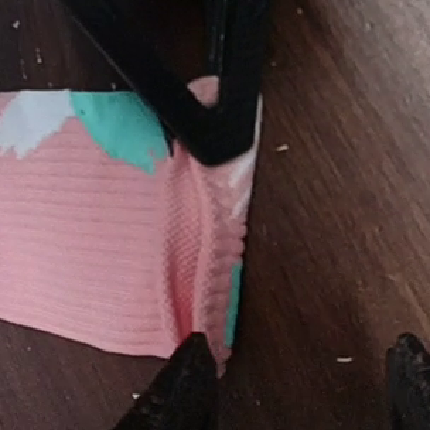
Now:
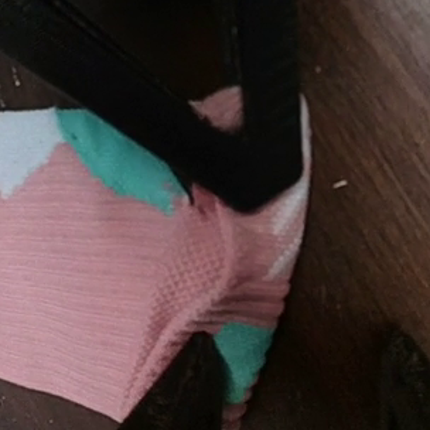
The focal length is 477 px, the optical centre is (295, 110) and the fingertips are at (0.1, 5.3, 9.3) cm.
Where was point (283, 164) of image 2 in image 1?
[242, 132]
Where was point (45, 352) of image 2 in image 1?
[37, 292]
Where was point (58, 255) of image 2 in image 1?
[59, 207]
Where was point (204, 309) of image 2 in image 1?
[187, 248]
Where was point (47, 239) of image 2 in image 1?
[51, 193]
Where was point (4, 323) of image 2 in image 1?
[4, 266]
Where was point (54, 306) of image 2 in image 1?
[50, 251]
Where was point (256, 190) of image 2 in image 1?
[221, 149]
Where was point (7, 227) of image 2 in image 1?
[18, 182]
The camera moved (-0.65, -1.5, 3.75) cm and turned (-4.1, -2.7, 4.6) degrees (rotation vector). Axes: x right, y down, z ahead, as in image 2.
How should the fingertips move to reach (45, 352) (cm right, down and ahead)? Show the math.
Same point in image 1: (37, 292)
Lens distortion: too large to triangulate
Depth ≈ 11.4 cm
Right of the camera ≈ -7.3 cm
Down from the camera ≈ 7.1 cm
From the fingertips = (right, down, depth) - fingertips = (-7.3, 7.1, 11.4) - (0.1, 5.3, 9.3) = (-7.4, 1.8, 2.1) cm
Between the fingers? no
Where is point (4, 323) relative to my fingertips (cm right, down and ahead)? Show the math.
Same point in image 1: (4, 266)
Lens distortion: too large to triangulate
Depth ≈ 11.8 cm
Right of the camera ≈ -8.9 cm
Down from the camera ≈ 6.5 cm
From the fingertips = (right, down, depth) - fingertips = (-8.9, 6.5, 11.8) - (0.1, 5.3, 9.3) = (-9.0, 1.2, 2.5) cm
Between the fingers? no
